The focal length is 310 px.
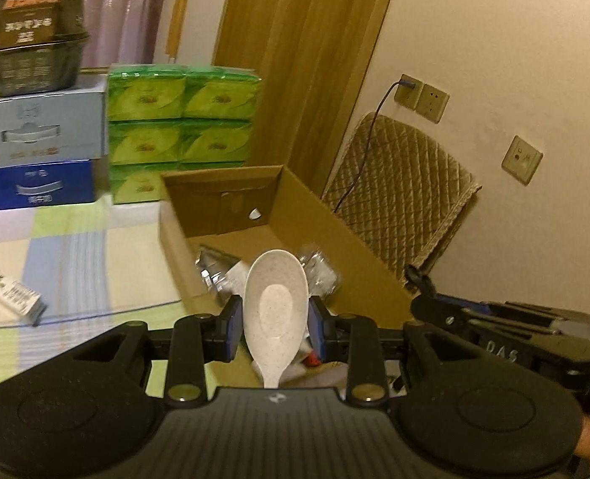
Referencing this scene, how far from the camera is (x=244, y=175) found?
1.618ft

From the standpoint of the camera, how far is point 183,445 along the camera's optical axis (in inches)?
1.76

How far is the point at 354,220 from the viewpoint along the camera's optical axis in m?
0.96

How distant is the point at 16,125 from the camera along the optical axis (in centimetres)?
33.8

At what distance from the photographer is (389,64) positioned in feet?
2.73

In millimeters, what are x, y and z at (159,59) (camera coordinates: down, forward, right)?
(-736, 1047, -550)

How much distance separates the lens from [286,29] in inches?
26.54

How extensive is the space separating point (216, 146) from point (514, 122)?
0.68m

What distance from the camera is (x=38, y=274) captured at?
0.36 metres

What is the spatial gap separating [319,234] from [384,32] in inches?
30.10

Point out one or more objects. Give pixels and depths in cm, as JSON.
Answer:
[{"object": "silvery packet", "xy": [216, 264], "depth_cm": 43.2}, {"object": "dark basket", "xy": [38, 42], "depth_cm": 27.8}, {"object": "white speckled spoon", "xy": [275, 299], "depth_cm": 16.0}, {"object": "checked tablecloth", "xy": [81, 252], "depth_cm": 42.0}, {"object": "white tube box", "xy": [11, 294], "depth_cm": 28.8}, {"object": "open cardboard box", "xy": [321, 219], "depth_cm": 47.1}]

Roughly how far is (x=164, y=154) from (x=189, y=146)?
0.05 meters

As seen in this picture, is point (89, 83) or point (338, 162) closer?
point (89, 83)

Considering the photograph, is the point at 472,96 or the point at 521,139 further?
the point at 472,96

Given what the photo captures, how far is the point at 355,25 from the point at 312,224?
2.238ft

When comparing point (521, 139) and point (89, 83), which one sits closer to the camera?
point (89, 83)

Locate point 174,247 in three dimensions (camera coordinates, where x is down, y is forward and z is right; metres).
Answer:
(0.011, 0.380, -0.153)

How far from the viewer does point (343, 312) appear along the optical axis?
1.522 feet
